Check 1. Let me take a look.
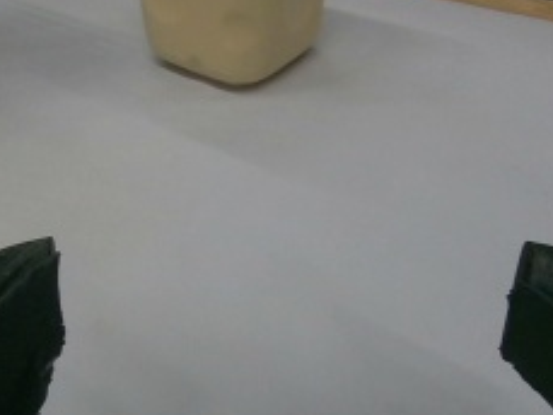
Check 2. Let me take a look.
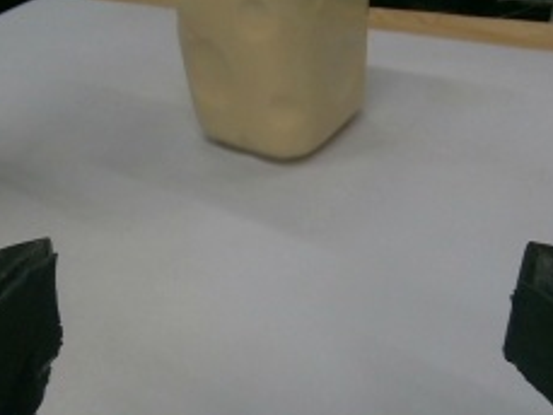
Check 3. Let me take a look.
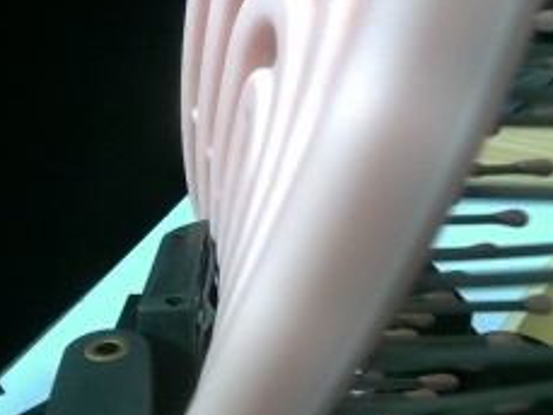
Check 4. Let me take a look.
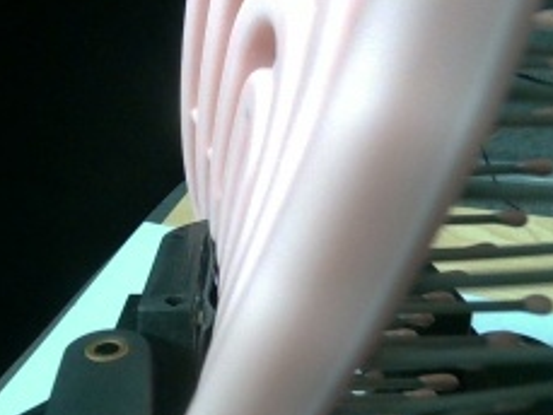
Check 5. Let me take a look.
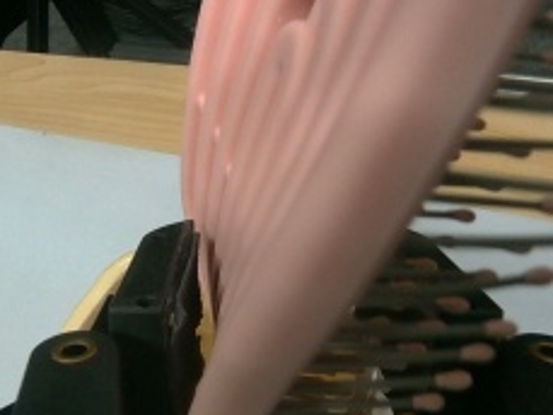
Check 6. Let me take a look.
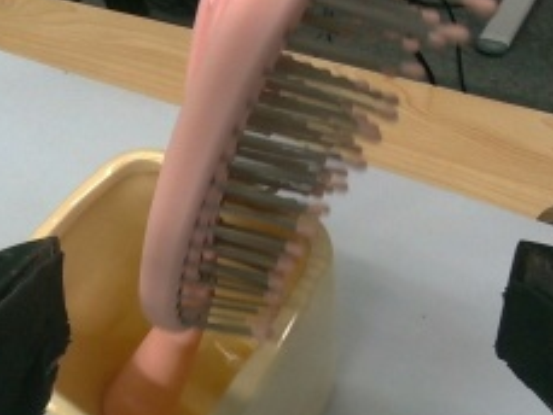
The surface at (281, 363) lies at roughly thirteen centimetres from the camera.
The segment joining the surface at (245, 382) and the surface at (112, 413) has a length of ten centimetres.
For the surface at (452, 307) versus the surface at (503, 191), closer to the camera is the surface at (452, 307).
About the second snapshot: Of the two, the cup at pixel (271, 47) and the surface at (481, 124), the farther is the surface at (481, 124).
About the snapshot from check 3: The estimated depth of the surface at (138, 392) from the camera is six centimetres.
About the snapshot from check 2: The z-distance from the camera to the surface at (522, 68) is thirty-six centimetres.
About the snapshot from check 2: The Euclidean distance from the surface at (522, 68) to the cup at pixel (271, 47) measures nineteen centimetres.
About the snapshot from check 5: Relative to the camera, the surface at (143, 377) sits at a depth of seven centimetres.
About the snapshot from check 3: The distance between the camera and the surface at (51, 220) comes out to ninety-nine centimetres.
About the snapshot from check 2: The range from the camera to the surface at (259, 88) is twenty-seven centimetres.
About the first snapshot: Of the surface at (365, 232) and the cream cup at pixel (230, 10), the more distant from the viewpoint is the cream cup at pixel (230, 10).
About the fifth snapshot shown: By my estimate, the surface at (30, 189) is thirty-three centimetres from the camera.
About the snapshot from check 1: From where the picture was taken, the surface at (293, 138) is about twenty-six centimetres away.
